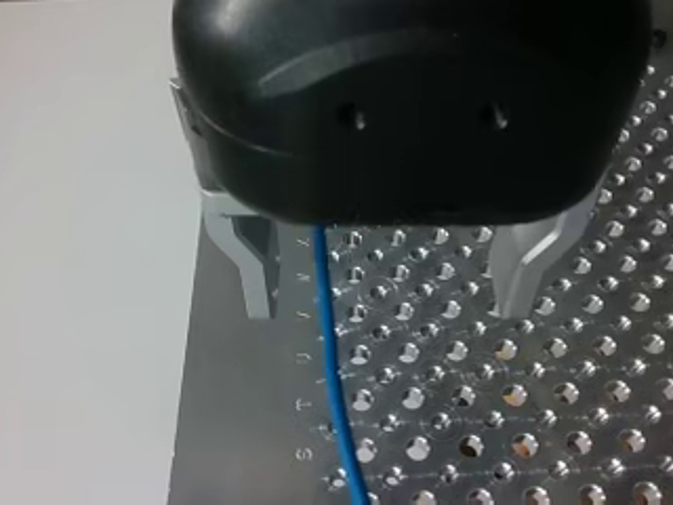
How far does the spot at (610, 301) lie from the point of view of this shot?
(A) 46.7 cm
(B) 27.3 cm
(B)
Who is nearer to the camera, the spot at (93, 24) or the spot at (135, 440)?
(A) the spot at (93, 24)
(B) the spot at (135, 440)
(B)
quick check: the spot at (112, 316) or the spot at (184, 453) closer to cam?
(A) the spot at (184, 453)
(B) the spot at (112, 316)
(A)
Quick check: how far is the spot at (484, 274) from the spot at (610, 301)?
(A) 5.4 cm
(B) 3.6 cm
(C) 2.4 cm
(A)
